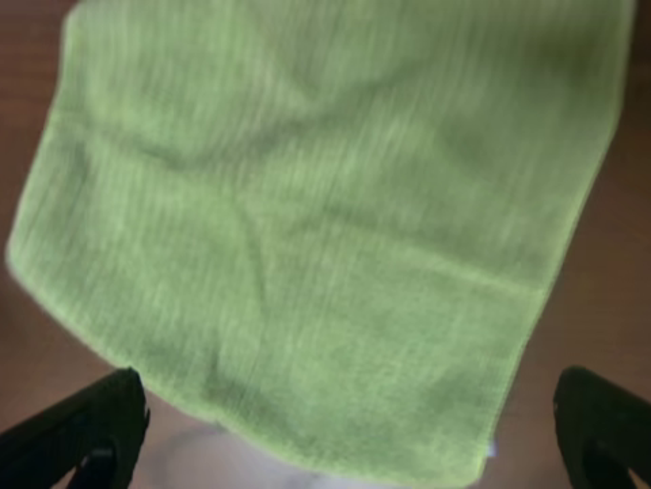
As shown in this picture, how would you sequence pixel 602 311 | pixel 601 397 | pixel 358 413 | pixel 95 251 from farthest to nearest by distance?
pixel 95 251
pixel 358 413
pixel 602 311
pixel 601 397

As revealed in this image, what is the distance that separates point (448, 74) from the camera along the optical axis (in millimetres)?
226

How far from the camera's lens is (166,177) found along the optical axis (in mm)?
267

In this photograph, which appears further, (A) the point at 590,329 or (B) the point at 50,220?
(B) the point at 50,220

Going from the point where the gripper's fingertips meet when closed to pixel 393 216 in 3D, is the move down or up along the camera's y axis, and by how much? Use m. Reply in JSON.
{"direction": "up", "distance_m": 0.050}

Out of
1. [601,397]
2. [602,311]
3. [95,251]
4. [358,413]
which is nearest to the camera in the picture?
[601,397]

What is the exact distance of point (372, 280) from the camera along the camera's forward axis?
0.803 feet

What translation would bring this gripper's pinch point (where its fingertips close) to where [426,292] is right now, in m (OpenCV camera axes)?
(0.052, -0.008, 0.143)

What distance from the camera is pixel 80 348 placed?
0.292 m

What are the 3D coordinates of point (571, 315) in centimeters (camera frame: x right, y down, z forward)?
(12.7, 3.7, 22.1)

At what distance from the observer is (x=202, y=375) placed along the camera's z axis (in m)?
0.274

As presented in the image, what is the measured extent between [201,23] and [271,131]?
0.248 ft

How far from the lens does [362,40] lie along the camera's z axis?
0.771 ft

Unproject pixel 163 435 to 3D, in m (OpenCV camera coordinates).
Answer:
(-0.103, 0.121, 0.284)

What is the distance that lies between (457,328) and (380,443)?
0.081 m

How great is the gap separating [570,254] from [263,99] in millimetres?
185

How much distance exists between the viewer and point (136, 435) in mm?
94

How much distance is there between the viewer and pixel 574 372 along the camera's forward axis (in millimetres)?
87

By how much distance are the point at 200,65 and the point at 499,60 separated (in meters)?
0.166

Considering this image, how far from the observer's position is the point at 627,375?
0.713 feet

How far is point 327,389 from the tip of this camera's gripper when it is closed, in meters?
0.169

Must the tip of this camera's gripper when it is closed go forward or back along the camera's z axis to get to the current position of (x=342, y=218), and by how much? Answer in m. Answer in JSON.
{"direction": "forward", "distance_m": 0.151}

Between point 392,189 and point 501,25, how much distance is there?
9.9 centimetres

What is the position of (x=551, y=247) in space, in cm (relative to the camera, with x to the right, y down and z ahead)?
(11.6, 0.2, 22.1)

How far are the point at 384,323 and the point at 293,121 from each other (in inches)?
4.88

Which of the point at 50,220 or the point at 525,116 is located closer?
the point at 525,116

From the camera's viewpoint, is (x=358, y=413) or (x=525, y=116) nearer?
(x=525, y=116)
